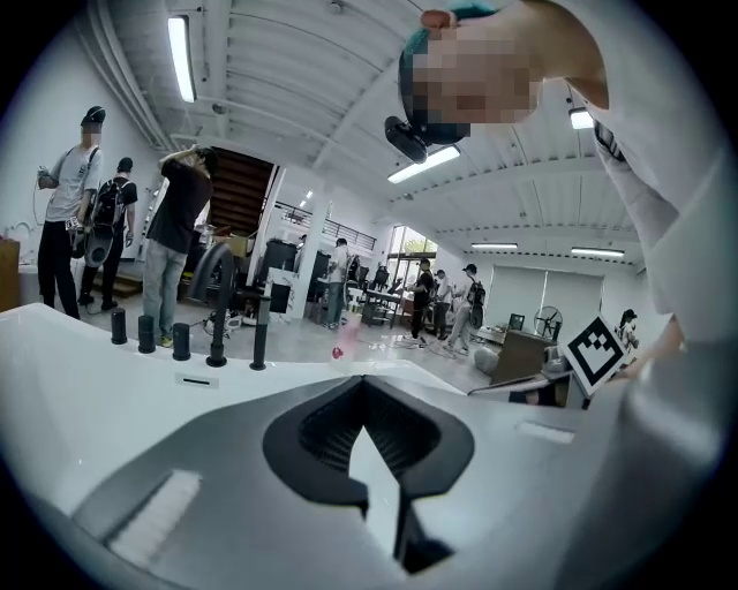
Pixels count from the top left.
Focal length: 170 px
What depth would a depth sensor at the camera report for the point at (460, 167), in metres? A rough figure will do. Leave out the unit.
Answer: 2.1
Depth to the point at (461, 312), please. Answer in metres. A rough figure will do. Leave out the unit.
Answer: 3.0
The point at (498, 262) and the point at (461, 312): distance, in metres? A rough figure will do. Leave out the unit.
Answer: 3.1
